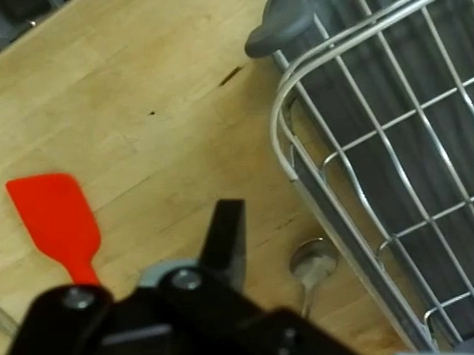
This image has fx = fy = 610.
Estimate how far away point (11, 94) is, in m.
0.447
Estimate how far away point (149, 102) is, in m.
0.455
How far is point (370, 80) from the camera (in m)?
0.401
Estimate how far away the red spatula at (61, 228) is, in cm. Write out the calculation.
True span: about 5.7 cm
Edge pixels: (33, 242), (92, 213)
Apparent span = sqrt((92 - 33)^2 + (242 - 213)^2) = 66 px
Depth = focal length * true span / apparent span = 610 * 5.7 / 66 = 52.7 cm
